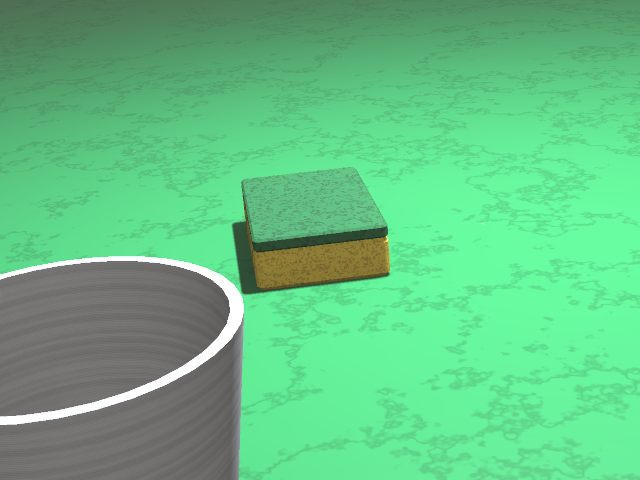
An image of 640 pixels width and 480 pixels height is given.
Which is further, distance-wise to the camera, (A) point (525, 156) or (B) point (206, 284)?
(A) point (525, 156)

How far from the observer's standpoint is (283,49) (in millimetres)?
982

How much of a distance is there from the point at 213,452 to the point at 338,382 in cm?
15.9

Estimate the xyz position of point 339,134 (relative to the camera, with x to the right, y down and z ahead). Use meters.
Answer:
(0.013, -0.070, 0.678)

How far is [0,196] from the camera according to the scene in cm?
60.8

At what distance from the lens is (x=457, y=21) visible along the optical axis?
3.448ft

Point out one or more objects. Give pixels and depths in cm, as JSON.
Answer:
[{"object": "sponge", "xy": [314, 228], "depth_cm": 44.5}]

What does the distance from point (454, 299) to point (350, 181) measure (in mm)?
104

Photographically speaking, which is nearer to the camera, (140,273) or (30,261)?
(140,273)

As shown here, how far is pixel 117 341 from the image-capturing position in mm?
257

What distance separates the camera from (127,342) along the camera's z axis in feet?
0.842

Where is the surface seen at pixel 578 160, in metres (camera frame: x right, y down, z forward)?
(0.148, -0.045, 0.584)

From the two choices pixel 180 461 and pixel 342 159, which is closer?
pixel 180 461

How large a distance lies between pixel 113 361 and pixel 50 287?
0.080 ft

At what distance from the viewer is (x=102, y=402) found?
0.186m

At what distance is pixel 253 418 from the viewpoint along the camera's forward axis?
13.66 inches

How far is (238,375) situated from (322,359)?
0.551 feet

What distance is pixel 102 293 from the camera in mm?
254
